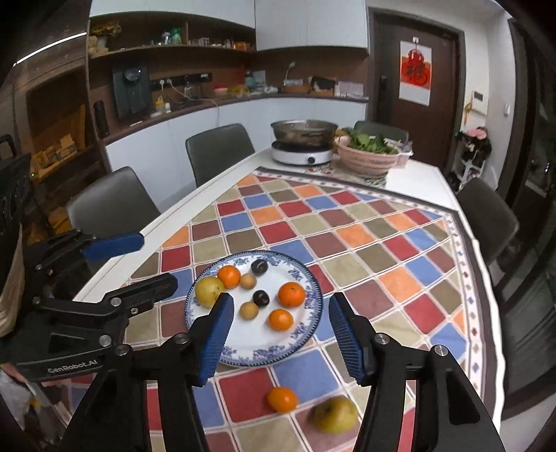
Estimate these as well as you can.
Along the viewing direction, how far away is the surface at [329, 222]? about 49.2 cm
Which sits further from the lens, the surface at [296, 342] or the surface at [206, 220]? the surface at [206, 220]
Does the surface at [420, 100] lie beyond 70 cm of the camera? yes
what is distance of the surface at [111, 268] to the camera about 39.2 cm
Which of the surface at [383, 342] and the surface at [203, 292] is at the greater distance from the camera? the surface at [203, 292]
